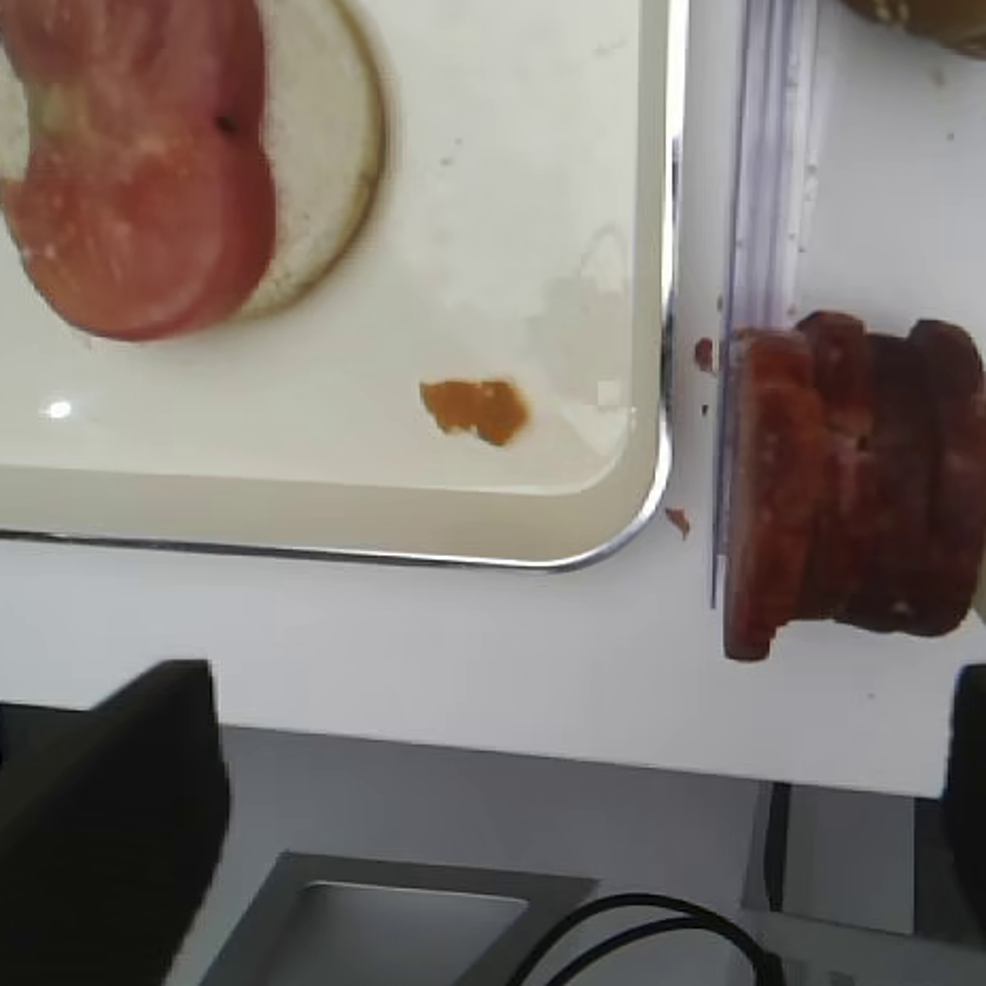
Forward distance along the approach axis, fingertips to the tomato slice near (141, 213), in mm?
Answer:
125 mm
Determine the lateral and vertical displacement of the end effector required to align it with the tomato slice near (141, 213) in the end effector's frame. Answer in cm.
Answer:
9.3 cm to the left, 4.1 cm up
